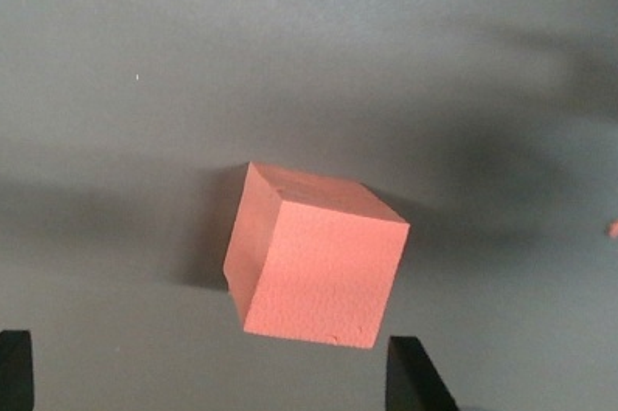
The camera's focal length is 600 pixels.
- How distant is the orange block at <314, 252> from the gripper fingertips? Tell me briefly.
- Right now, the orange block at <314, 252> is 0.089 m from the gripper tips.
